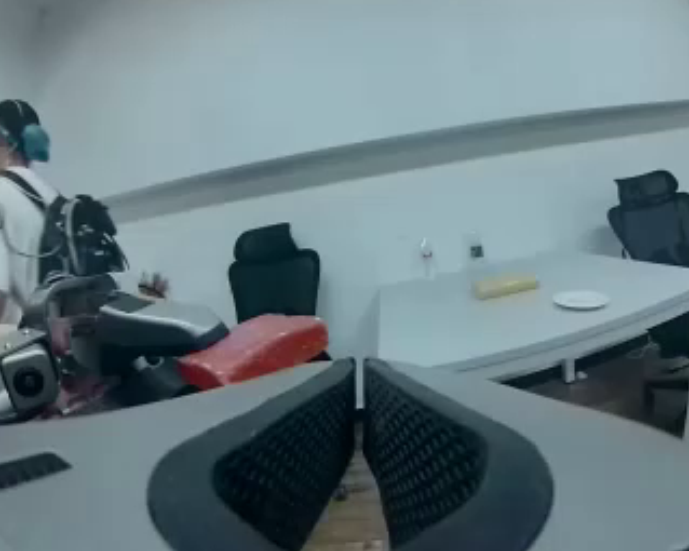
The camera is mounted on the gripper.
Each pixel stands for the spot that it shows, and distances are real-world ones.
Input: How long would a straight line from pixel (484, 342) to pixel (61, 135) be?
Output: about 2.50 metres
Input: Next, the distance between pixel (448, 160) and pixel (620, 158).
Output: about 1.09 metres
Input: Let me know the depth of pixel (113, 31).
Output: about 1.45 metres
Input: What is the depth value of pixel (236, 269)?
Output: about 1.66 metres
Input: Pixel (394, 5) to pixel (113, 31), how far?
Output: about 1.75 metres
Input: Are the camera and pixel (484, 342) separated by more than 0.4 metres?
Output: yes
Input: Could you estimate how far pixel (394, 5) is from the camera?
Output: about 1.30 metres
